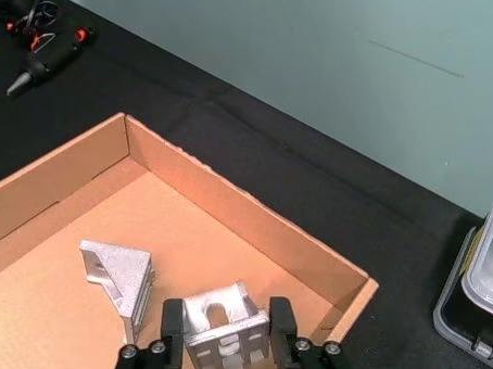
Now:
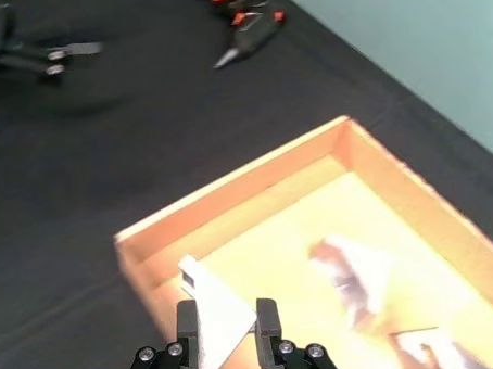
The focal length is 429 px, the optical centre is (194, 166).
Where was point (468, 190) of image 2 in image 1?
[277, 164]
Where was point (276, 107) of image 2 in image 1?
[73, 122]
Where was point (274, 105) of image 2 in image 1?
[71, 121]
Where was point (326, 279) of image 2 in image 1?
[109, 292]
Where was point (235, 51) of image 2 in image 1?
[28, 74]
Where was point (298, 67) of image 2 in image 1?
[102, 79]
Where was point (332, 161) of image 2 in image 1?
[132, 163]
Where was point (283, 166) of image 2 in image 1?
[59, 179]
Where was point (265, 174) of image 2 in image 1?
[33, 190]
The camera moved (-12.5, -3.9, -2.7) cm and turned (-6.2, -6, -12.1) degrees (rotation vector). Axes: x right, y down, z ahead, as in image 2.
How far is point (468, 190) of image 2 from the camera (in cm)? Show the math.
In image 1: (277, 164)
Lens distortion: small
Corrected for the turn = (277, 164) rotated by (6.2, 6, 12.1) degrees = (328, 140)
Shift in x = 328 − 468 = -140 px
Pixels from centre = 328 − 194 = 134 px
Depth = (focal length × move right − pixels from centre × move ahead) / shift = (429 × (-12.5) − 134 × (-2.7)) / (-140) = (-5362.5 − (-361.8)) / (-140) = -5000.7 / (-140) = 35.7 cm
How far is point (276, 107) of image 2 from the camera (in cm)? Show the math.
In image 1: (73, 122)
Lens distortion: small
Corrected for the turn = (73, 122) rotated by (6.2, 6, 12.1) degrees = (135, 56)
Shift in x = 135 − 276 = -141 px
Pixels from centre = 135 − 194 = -59 px
Depth = (focal length × move right − pixels from centre × move ahead) / shift = (429 × (-12.5) − (-59) × (-2.7)) / (-141) = (-5362.5 − 159.3) / (-141) = -5521.8 / (-141) = 39.2 cm
